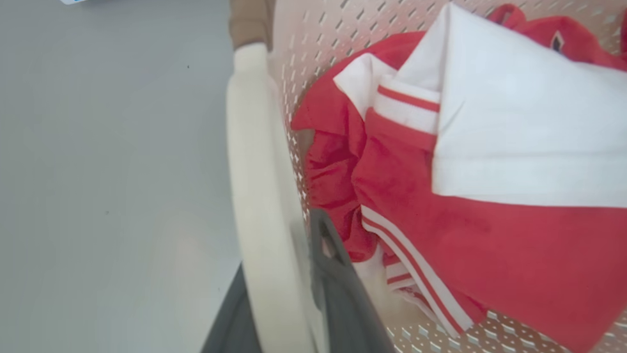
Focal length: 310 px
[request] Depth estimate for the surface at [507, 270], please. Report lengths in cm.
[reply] 13.0 centimeters
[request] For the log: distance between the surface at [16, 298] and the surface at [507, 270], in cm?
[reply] 45.4 centimeters
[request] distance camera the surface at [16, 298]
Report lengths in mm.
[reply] 315 millimeters
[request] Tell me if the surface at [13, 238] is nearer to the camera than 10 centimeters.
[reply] no
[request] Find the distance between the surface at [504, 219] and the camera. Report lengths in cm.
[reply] 12.8 centimeters
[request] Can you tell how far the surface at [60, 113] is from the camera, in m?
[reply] 0.330 meters
